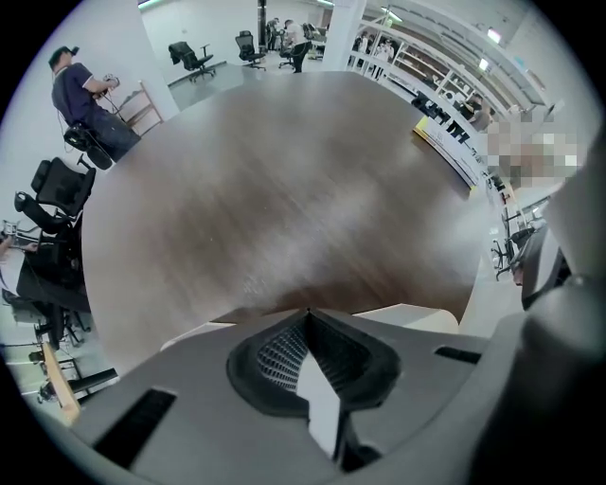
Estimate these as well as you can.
Measured from the camera, the spot at pixel (289, 236) is 17.5 centimeters away.
Judging by eye, the spot at pixel (287, 276) is 16.2 centimeters from the camera.
A straight line from the spot at pixel (205, 358) to the spot at pixel (289, 236) would be 14.5 centimeters long.
In camera coordinates, the spot at pixel (194, 292) has a depth of 14.1 centimeters.
Comparing the spot at pixel (205, 358) and the spot at pixel (351, 204), the more distant object is the spot at pixel (351, 204).
Relative to the camera, the spot at pixel (412, 239) sits at a depth of 19.6 centimeters.
Measured from the camera, the spot at pixel (402, 211) is 20.8 centimeters away.
